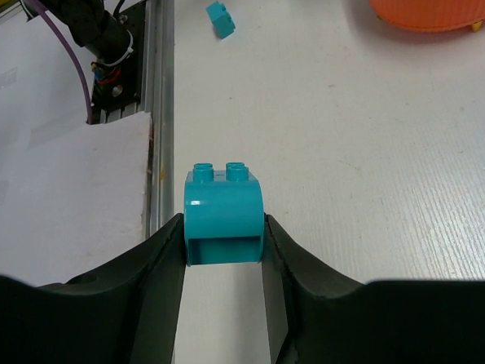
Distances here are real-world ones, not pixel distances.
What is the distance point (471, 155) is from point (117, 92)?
452mm

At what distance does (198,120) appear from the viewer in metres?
0.408

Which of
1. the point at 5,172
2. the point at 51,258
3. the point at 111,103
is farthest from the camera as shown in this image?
the point at 5,172

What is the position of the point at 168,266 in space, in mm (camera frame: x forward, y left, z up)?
(101, 23, -27)

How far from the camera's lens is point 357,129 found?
0.316 metres

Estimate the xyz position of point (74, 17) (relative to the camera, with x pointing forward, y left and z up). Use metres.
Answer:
(0.406, 0.216, 0.211)

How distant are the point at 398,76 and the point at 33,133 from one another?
584 mm

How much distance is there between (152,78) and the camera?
1.561ft

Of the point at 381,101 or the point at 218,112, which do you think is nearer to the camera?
the point at 381,101

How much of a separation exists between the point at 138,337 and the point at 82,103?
545mm

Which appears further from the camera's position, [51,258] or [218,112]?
[51,258]

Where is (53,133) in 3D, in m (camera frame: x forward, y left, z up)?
(0.536, 0.322, 0.082)

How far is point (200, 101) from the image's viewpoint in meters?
0.417

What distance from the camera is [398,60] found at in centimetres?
32.2

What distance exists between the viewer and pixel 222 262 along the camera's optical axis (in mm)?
134

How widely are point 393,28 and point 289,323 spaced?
1.186 feet

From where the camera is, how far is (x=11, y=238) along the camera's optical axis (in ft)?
1.602

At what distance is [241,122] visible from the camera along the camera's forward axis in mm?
378

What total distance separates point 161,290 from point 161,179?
32.5 cm

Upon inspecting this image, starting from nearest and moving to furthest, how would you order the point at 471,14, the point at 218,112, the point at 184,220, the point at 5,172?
1. the point at 184,220
2. the point at 471,14
3. the point at 218,112
4. the point at 5,172

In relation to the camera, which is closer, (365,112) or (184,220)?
(184,220)

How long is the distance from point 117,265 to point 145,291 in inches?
0.58

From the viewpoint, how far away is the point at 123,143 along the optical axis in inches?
17.64
